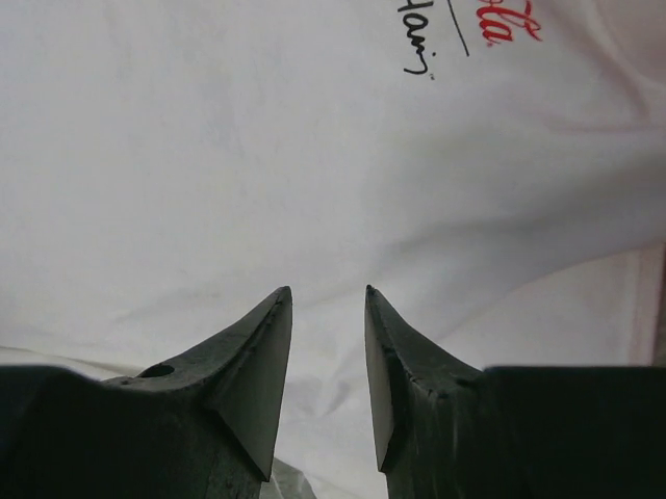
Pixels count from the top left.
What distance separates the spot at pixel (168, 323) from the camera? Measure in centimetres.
27.9 cm

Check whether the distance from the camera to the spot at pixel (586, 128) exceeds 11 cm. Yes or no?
yes

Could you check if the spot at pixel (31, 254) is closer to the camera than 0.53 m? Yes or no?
yes

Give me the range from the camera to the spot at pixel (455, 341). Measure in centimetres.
21.9 cm

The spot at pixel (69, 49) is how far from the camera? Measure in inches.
9.3 in

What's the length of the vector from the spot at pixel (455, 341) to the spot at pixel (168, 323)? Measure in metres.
0.189 m

